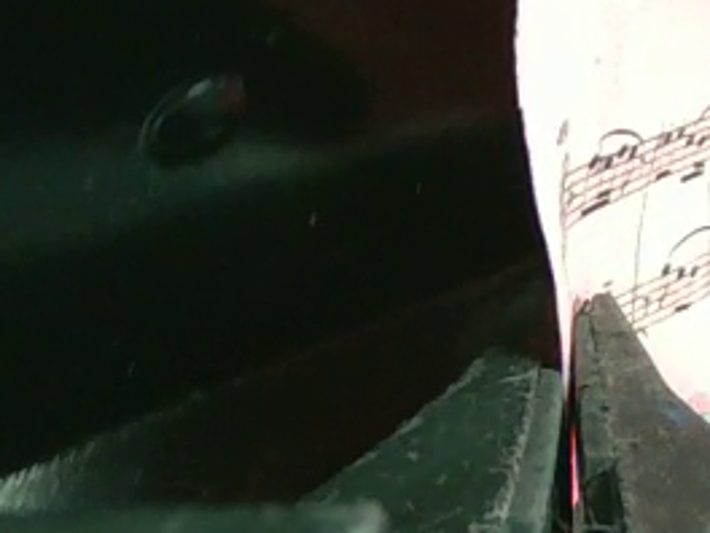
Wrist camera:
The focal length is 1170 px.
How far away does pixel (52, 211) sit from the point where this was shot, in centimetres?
Around 10.8 cm.
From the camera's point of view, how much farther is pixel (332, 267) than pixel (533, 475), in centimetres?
5.8 cm behind.
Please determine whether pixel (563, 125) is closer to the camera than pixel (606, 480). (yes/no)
No
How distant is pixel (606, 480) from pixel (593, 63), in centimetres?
Around 6.2 cm.
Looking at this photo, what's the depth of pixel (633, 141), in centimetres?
The depth is 14.5 cm.
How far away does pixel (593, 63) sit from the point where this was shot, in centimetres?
I'd estimate 13.1 cm.
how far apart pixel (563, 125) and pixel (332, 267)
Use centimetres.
Looks like 3.6 cm.
